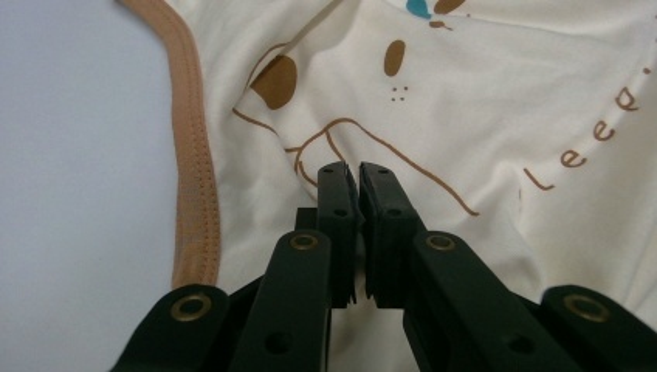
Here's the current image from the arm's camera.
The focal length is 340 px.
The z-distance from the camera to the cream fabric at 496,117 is 4.4 inches.
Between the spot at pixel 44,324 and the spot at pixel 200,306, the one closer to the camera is the spot at pixel 200,306.
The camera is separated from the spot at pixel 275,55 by 4.8 inches.
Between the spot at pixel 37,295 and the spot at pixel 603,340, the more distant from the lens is the spot at pixel 37,295.
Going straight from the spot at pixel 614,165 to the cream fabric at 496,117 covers 1.5 inches.
